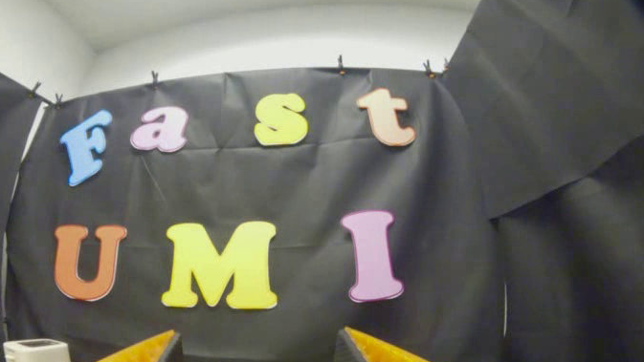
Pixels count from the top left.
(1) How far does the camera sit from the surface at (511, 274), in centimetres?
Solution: 77.3 centimetres
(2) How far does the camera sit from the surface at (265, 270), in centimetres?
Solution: 84.2 centimetres
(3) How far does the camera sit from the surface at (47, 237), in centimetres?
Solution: 74.0 centimetres
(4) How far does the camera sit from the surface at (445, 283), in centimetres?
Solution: 85.4 centimetres
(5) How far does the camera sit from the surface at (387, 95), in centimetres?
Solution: 117.5 centimetres
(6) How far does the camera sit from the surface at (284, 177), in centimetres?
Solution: 98.5 centimetres
